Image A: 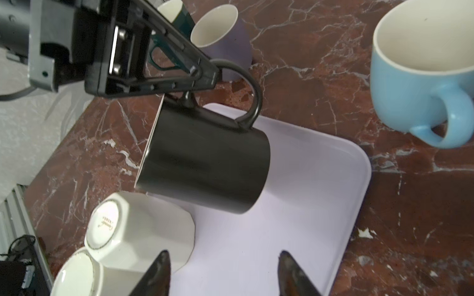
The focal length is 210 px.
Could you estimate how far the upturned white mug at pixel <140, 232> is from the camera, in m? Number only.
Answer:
0.213
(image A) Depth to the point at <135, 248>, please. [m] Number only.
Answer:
0.209
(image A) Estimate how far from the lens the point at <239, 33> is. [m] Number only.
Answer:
0.327
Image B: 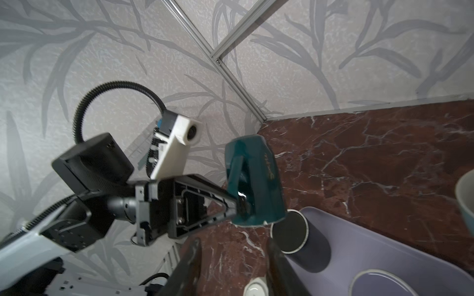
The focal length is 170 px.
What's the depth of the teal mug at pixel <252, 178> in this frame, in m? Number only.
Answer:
0.186
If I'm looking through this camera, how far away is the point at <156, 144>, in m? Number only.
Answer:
0.225
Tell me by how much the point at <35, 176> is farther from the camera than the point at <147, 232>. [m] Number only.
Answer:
0.368
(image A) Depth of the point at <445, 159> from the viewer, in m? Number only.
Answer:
0.225
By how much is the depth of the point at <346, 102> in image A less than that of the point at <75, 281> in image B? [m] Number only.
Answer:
0.071
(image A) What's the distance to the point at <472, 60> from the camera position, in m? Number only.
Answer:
0.189
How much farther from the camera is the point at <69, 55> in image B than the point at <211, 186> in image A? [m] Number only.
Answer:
0.391
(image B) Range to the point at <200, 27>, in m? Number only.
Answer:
0.698
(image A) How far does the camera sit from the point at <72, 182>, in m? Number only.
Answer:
0.460
